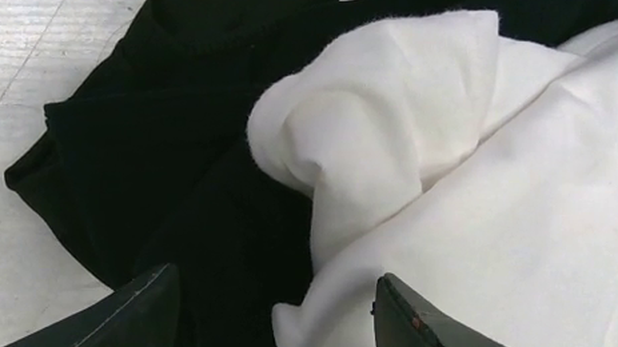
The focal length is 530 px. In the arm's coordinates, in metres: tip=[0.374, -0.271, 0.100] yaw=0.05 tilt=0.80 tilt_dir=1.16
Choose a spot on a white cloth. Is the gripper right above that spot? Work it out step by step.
White cloth: pixel (537, 184)
Where the gripper would land: (244, 258)
Offset right in the picture ≈ 0.094 m
Offset up in the picture ≈ 0.024 m
Picture right, in the arm's axes = (cos(yaw), sin(yaw)) = (cos(0.05), sin(0.05)) = (0.999, 0.050)
Picture up, in the arm's axes = (-sin(yaw), cos(yaw)) = (-0.050, 0.999)
Move = offset right × picture right + offset up × picture up = 0.094 × (0.999, 0.050) + 0.024 × (-0.050, 0.999) = (0.093, 0.029) m
New position = tip + move = (0.374, -0.271) + (0.093, 0.029) = (0.467, -0.242) m
Distance to move = √(0.093² + 0.029²) = 0.097 m
Lined up (within 0.02 m)? 0.097 ≥ 0.02, so no
